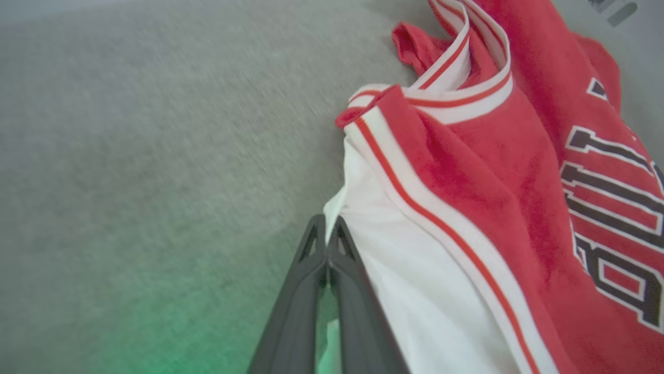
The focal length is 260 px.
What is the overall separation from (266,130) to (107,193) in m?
0.08

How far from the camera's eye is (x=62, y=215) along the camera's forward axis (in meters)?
0.11

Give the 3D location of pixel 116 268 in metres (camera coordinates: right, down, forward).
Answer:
(-0.091, 0.038, 0.106)

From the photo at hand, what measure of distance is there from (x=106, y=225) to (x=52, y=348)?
0.164 feet

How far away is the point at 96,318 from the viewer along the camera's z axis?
98 millimetres

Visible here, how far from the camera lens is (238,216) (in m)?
0.13

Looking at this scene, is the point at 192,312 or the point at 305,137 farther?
the point at 305,137

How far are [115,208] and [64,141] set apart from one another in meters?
0.05

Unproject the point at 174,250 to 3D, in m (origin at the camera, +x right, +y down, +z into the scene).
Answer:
(-0.070, 0.032, 0.114)

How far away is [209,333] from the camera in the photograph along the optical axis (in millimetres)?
104

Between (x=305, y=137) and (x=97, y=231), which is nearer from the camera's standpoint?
(x=97, y=231)

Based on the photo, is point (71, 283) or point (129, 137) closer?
point (71, 283)

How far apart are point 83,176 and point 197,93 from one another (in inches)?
2.77

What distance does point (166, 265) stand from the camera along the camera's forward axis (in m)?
0.11

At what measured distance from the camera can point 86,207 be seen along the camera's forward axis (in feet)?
0.38

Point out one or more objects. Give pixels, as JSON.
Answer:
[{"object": "white sleeve", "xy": [415, 290]}, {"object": "striped collar", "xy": [456, 98]}]

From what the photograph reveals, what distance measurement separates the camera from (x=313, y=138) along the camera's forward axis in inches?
6.09

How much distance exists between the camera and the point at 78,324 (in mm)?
95
